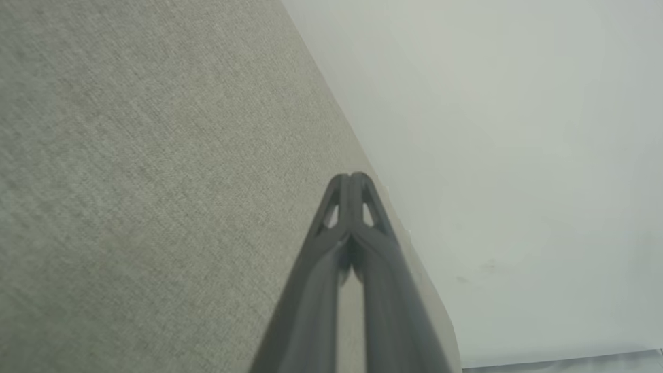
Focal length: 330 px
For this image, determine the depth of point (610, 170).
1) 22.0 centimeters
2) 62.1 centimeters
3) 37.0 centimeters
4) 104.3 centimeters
2)
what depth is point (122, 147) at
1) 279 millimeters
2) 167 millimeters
2)
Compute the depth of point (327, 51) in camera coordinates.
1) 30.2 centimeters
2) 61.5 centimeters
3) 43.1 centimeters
2)
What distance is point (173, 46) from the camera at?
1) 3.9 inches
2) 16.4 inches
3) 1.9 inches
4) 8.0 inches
4)
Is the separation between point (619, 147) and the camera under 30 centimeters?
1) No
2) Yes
1)
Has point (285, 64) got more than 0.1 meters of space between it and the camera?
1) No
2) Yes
2)
